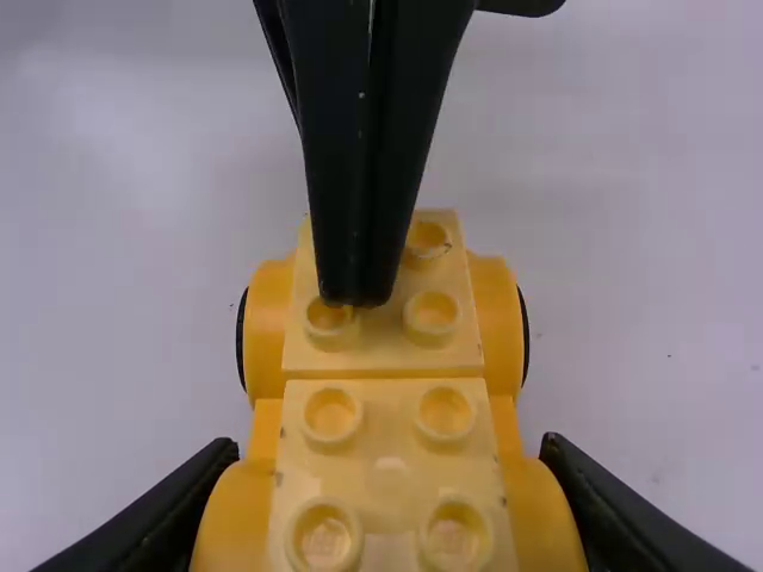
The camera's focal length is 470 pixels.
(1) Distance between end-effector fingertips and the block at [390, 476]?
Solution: Looks like 0.031 m.
